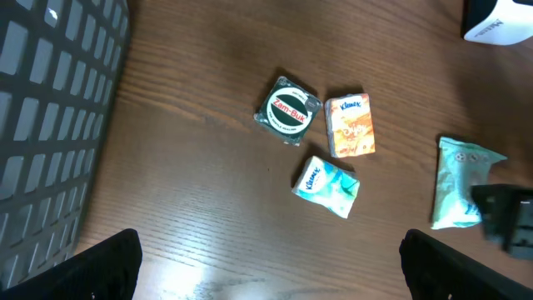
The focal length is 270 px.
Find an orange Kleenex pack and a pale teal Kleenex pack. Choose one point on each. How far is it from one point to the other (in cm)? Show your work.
Orange Kleenex pack: pixel (350, 125), depth ~ 32.9 cm
Pale teal Kleenex pack: pixel (327, 187), depth ~ 32.2 cm
Difference across the image ~ 7.9 cm
Depth difference = 32.9 - 32.2 = 0.7 cm
Straight-line distance = sqrt(difference across the image**2 + depth difference**2) = sqrt(7.9**2 + 0.7**2) = 7.9 cm
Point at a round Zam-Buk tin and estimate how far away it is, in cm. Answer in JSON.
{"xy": [286, 110], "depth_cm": 32.4}
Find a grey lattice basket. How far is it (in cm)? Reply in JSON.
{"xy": [50, 108], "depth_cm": 18.1}
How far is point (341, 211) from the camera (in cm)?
32.9
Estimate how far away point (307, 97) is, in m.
0.328
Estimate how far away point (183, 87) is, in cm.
33.0
